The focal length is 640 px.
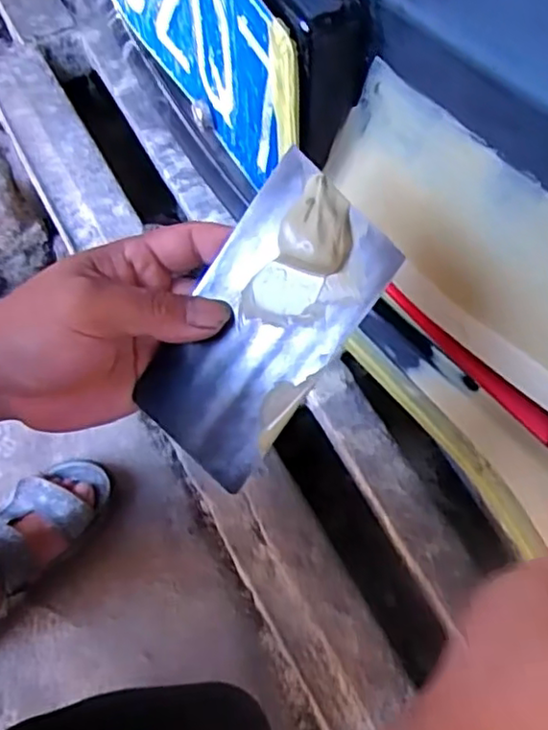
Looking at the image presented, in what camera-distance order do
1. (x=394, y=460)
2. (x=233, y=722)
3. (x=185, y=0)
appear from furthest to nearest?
(x=394, y=460)
(x=233, y=722)
(x=185, y=0)

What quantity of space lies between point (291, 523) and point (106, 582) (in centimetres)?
22.2

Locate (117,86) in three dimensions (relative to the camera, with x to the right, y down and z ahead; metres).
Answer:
(-0.254, -0.452, 1.058)

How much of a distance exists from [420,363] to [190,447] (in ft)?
0.798

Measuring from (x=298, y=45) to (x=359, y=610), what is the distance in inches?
24.07

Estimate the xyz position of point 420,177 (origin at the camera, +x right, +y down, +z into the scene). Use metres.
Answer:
(0.072, -0.091, 0.312)

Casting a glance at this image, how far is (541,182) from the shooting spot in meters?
0.257

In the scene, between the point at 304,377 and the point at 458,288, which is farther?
the point at 458,288

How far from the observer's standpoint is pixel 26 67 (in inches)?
43.04

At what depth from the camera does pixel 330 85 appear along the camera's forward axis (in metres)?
0.313

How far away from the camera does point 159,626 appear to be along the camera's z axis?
0.720 metres

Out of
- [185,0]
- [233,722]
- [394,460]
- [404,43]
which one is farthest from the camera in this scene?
[394,460]

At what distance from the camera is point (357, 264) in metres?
0.267

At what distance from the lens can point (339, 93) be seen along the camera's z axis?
0.317 m

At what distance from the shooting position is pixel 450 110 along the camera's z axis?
27.2 cm

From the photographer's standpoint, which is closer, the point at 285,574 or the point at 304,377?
the point at 304,377

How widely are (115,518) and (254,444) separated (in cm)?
54.3

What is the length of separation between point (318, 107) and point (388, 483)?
53.9cm

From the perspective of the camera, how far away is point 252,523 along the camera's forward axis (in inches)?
29.64

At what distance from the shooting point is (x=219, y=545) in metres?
0.758

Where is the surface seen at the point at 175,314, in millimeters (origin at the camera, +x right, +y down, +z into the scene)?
(-42, -22, 279)

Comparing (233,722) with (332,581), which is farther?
(332,581)

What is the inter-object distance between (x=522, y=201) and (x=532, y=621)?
172 millimetres
